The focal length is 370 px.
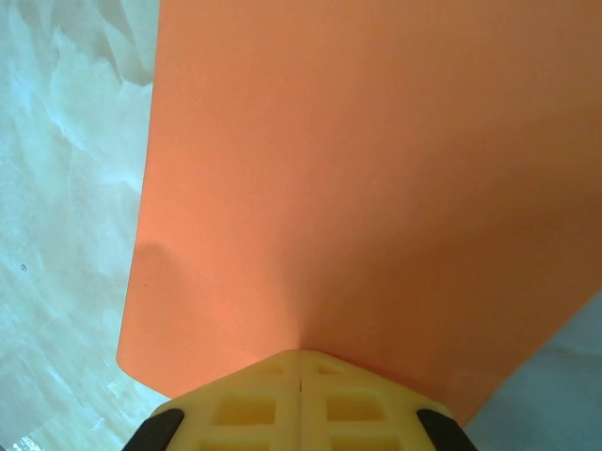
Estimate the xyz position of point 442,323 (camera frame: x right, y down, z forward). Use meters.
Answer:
(0.027, 0.018, 0.071)

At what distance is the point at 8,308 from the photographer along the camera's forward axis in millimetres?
175

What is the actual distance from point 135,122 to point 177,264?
3.9cm

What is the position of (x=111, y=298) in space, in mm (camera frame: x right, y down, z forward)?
(-66, 24, 128)

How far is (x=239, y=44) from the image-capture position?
0.075m

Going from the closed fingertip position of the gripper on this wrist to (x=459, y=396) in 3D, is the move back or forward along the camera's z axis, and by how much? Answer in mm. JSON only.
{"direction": "back", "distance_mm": 19}

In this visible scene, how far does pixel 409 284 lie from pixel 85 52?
102 mm

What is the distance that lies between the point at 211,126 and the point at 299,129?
0.075ft

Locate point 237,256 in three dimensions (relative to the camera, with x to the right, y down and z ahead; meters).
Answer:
(-0.016, 0.007, 0.091)

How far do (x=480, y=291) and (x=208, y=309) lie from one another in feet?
0.226

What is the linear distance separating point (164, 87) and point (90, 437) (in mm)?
170

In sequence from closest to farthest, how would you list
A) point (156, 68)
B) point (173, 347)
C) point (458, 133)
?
point (458, 133), point (156, 68), point (173, 347)

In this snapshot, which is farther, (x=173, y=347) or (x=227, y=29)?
(x=173, y=347)

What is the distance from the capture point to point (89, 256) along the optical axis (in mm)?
127

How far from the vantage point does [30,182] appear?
0.132 m

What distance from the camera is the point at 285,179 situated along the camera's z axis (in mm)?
78

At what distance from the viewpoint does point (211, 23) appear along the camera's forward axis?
7.6cm

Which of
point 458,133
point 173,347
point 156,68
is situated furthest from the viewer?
point 173,347

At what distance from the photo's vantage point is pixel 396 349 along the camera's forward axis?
0.255 feet

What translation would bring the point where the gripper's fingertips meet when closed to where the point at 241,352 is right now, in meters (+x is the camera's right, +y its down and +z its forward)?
(-0.017, -0.002, 0.007)

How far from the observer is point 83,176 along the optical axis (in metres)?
0.115

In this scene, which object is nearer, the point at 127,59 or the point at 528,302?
the point at 528,302

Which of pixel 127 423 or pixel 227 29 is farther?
pixel 127 423

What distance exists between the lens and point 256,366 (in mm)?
81

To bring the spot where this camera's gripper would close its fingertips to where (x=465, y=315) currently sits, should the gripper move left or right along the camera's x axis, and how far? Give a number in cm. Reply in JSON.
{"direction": "right", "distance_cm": 3.0}

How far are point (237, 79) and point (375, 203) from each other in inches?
1.53

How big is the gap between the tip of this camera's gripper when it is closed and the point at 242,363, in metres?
0.019
